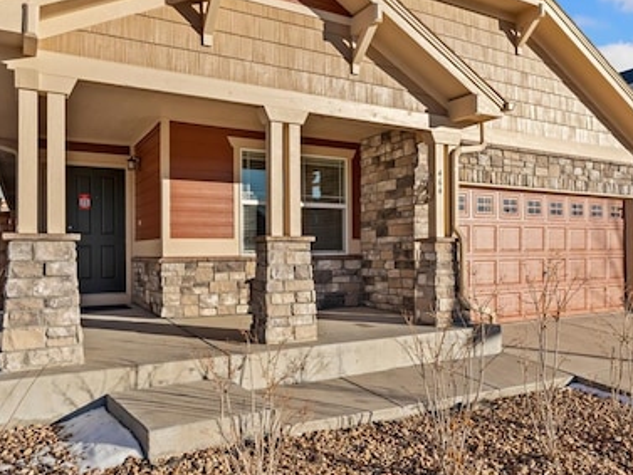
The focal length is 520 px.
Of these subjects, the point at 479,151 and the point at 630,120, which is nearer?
the point at 479,151

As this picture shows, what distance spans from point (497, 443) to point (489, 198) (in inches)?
218

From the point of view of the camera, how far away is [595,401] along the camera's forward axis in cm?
508

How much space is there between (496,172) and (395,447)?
6.11 metres

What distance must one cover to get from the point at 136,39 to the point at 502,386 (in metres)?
4.96

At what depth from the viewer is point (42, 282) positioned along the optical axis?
4425 mm

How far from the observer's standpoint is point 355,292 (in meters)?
8.64

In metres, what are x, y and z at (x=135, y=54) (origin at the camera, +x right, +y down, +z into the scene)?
(-1.78, -1.79, 5.07)

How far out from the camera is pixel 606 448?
159 inches

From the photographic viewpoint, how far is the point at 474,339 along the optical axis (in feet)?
21.3

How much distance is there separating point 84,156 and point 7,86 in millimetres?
2993

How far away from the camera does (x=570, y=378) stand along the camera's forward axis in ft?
18.7

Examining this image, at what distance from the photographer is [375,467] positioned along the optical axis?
3553 millimetres

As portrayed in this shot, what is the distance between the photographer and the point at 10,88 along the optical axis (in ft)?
18.5

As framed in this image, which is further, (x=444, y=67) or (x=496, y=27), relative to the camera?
(x=496, y=27)

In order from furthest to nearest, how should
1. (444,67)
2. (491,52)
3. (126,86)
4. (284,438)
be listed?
1. (491,52)
2. (444,67)
3. (126,86)
4. (284,438)

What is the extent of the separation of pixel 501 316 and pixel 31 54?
7773mm

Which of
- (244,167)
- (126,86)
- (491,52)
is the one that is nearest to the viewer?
(126,86)

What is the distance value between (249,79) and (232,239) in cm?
281

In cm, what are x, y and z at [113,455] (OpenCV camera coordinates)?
(-139, 149, 349)

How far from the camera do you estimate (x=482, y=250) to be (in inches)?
345

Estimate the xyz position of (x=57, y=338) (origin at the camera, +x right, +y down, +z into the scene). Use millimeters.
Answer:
(-2258, 879, 4437)

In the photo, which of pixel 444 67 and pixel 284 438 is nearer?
pixel 284 438
